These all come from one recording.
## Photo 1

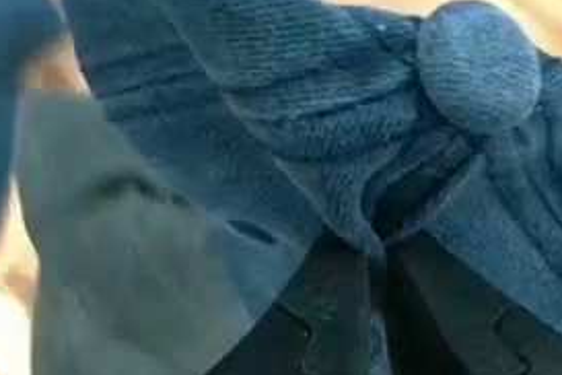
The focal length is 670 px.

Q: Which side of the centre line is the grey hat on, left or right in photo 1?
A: left
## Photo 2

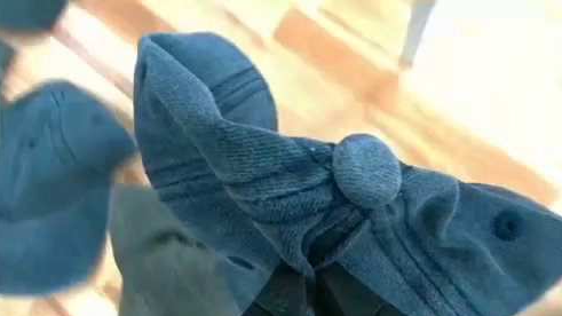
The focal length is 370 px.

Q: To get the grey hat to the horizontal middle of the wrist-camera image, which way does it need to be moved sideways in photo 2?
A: right
